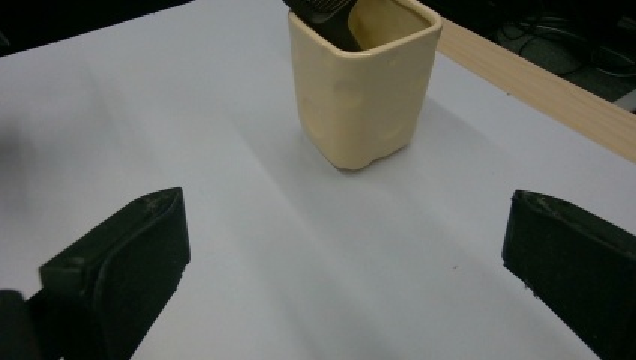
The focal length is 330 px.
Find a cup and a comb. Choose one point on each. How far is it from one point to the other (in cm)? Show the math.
Cup: pixel (360, 90), depth ≈ 20.0 cm
Comb: pixel (326, 17), depth ≈ 21.5 cm
Difference across the image ≈ 5.7 cm
Depth difference = 21.5 − 20.0 = 1.5 cm
Total distance = √(difference across the image² + depth difference²) = √(5.7² + 1.5²) = 5.9 cm
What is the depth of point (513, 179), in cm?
25.8
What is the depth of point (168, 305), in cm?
21.1
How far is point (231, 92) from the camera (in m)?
0.344
